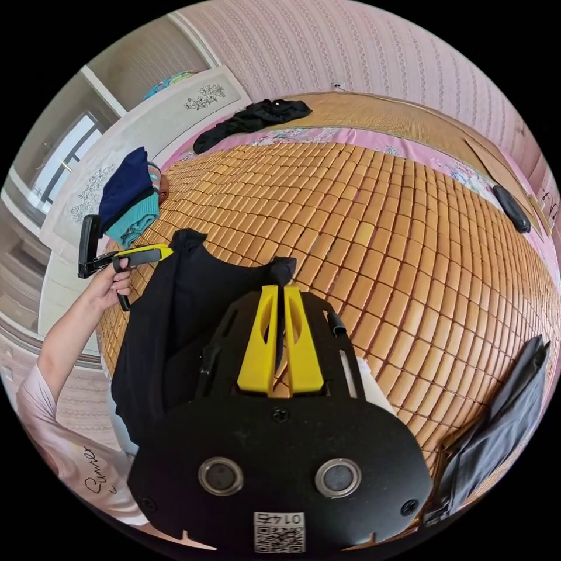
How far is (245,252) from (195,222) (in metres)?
0.200

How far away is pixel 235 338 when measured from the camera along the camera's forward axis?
0.076 meters

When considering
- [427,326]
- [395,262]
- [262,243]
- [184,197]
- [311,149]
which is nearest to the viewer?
[427,326]

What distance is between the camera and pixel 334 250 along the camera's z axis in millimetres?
227

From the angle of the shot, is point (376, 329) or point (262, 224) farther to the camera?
point (262, 224)

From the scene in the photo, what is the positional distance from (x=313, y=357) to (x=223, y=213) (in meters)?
0.366

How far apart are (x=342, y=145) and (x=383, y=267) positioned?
13.97 inches

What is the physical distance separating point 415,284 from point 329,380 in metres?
0.201

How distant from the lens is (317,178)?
0.289 metres

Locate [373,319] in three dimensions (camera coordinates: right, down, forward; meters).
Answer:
(0.112, 0.041, 0.180)

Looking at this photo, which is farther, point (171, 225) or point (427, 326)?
point (171, 225)

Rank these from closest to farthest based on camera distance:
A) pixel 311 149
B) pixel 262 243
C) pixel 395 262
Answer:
pixel 395 262 < pixel 262 243 < pixel 311 149

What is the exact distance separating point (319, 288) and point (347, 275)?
42mm

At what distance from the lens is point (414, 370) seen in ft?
0.473

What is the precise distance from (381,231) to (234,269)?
24.5 centimetres

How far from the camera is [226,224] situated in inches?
12.57

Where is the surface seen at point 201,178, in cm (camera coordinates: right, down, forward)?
(-27.3, -35.9, 44.4)

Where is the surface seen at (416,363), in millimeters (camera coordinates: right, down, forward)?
(163, 94, 146)

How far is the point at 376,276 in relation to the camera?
196mm

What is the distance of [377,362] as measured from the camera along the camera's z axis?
0.162 meters

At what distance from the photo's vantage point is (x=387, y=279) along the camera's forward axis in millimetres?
190

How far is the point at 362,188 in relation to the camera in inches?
9.90

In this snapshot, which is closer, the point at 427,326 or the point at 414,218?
the point at 427,326
